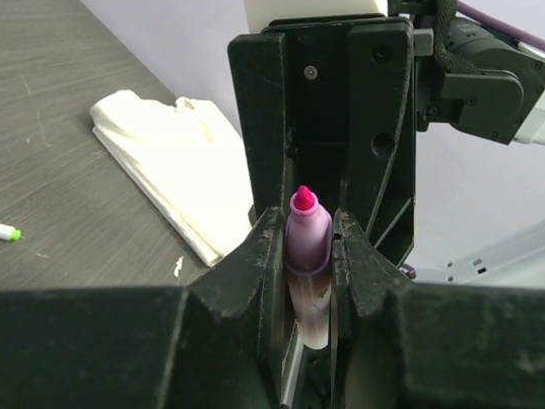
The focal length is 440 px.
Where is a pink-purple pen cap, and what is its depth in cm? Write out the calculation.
Pixel: (308, 225)
Opposite edges: (307, 273), (309, 190)
Size in the image = √((309 − 307)² + (273 − 190)²) = 83 px
Physical size ≈ 2.4 cm
Depth = focal length × physical size ÷ size in the image = 440 × 2.4 ÷ 83 = 12.7 cm
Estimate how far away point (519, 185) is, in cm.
68.9
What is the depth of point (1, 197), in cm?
33.4
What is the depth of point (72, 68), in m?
0.52
